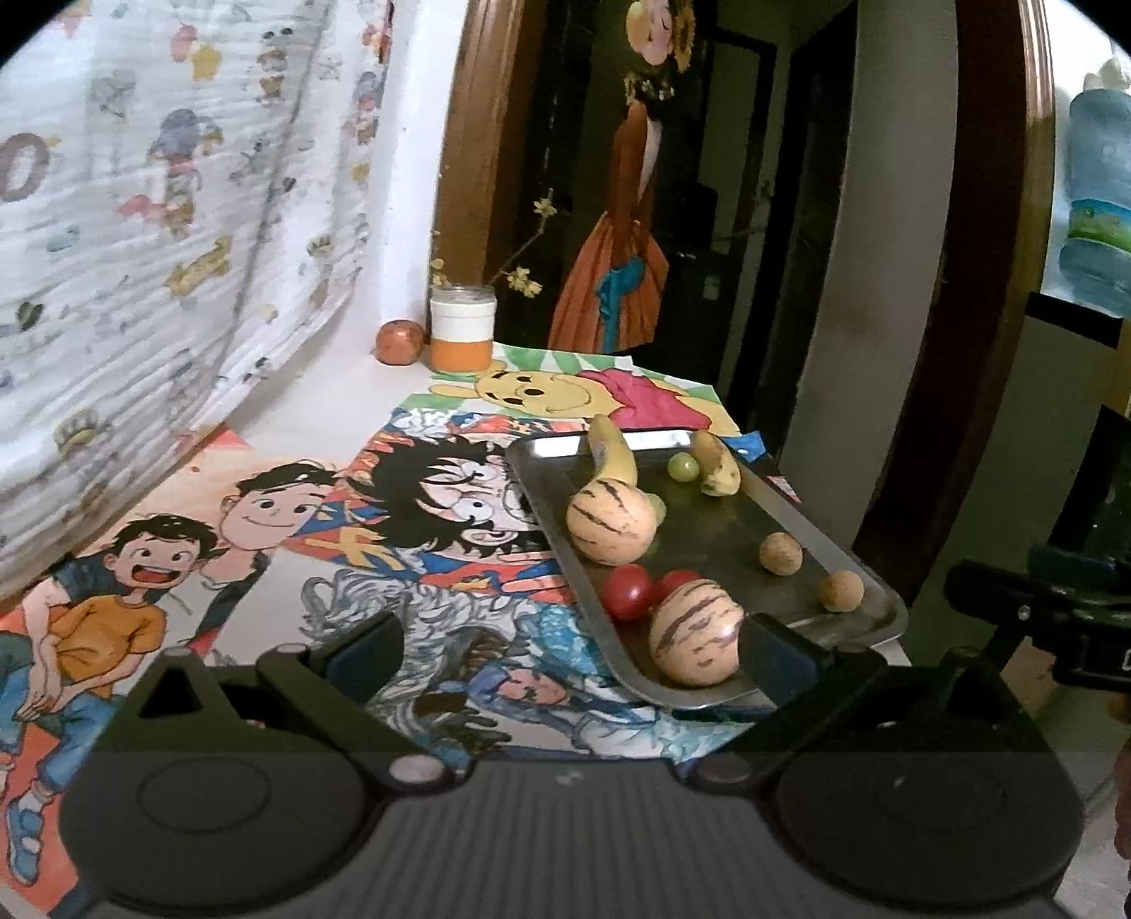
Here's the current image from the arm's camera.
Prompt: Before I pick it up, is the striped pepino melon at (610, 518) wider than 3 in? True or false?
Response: False.

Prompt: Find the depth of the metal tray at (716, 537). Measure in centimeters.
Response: 36.9 cm.

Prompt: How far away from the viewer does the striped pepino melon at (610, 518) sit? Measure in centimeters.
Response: 30.7 cm.

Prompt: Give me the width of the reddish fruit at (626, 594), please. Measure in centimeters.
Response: 2.8 cm.

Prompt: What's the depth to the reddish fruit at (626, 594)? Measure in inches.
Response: 11.0 in.

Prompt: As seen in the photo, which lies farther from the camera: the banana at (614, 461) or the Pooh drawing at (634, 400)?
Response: The Pooh drawing.

